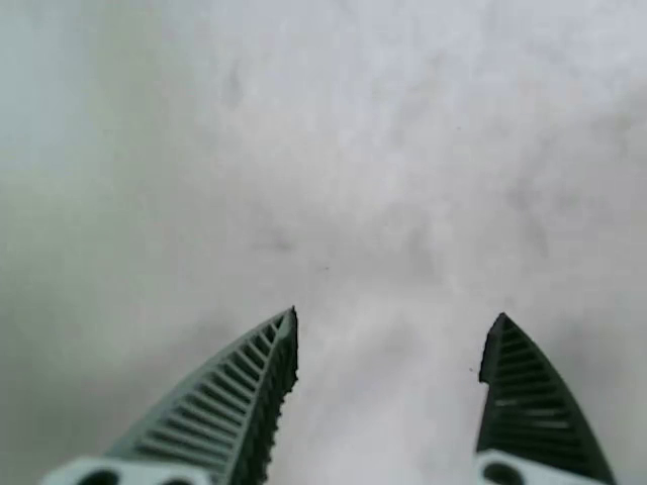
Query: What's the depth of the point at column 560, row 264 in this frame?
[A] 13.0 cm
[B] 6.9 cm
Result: [A]
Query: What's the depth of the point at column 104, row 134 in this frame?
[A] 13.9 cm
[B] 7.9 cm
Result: [A]
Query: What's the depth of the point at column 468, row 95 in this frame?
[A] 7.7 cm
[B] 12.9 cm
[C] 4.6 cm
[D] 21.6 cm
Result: [B]
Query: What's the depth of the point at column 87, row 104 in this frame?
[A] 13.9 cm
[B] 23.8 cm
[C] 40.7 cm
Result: [A]
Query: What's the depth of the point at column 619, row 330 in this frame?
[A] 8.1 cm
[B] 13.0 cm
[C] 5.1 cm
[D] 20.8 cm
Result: [B]
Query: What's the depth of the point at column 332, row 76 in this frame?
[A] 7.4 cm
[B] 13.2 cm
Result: [B]
